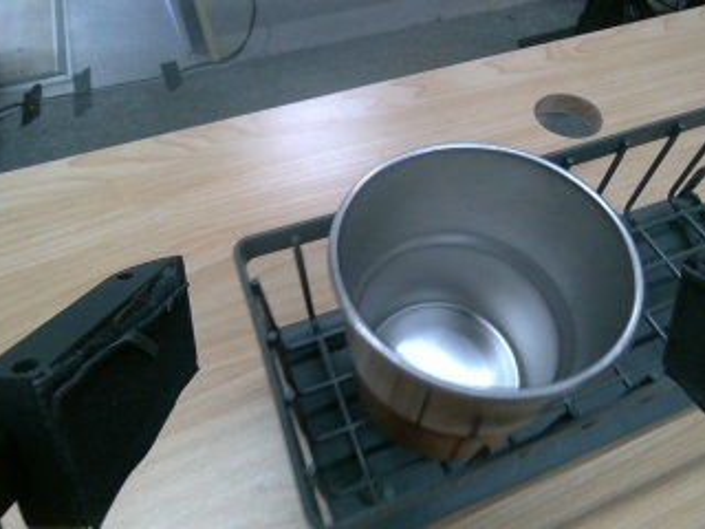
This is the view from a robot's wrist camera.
farther from camera: the spot at x=529, y=73 than the spot at x=302, y=206? Answer yes or no.

Yes.

Which is the far one, the spot at x=410, y=166 or the spot at x=662, y=256?

The spot at x=662, y=256.

Can you tell how far the steel cup at pixel x=485, y=298 is from the camera? (in centimeters) Roughly is fine.

19 cm.

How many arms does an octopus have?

Eight arms

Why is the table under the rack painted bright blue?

The table isn't blue; it has a light wood-grain surface.

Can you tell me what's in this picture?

A shiny metal cup sits in a dark wire rack on a light wooden table, with black gripper fingers at either side.

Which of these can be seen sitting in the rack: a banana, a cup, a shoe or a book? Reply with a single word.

Cup

